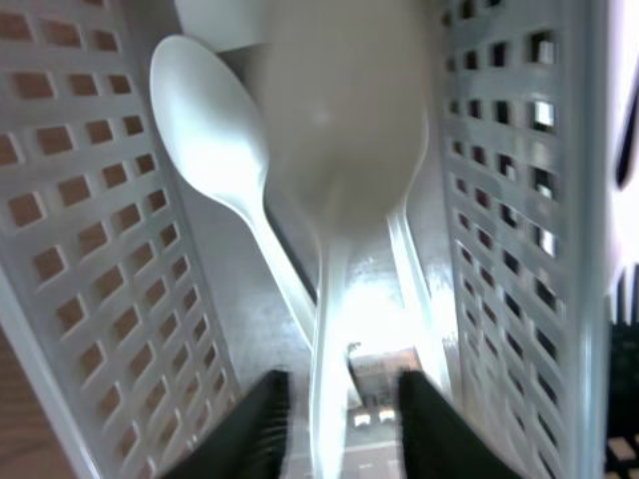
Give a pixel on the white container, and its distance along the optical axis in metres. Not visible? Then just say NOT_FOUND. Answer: [71, 200], 0.113m
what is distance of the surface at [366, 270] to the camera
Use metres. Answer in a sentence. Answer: The camera's distance to the surface at [366, 270] comes out to 0.181m.
